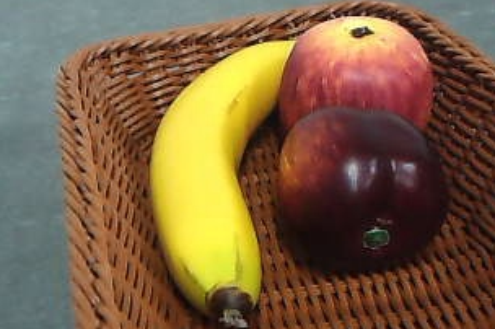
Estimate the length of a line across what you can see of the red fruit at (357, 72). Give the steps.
True size ≈ 6.4 cm
Endpoints: (284, 72), (432, 72)
Size in pixels = 432 − 284 = 148 px
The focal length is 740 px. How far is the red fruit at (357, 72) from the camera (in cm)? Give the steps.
Distance = focal length × true size ÷ size in pixels = 740 × 6.4 ÷ 148 = 32.0 cm
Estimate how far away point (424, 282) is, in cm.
29.4
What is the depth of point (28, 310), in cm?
31.2
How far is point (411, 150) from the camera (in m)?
0.277
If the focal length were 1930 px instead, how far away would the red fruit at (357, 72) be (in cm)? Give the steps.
Distance = focal length × true size ÷ size in pixels = 1930 × 6.4 ÷ 148 = 83.5 cm
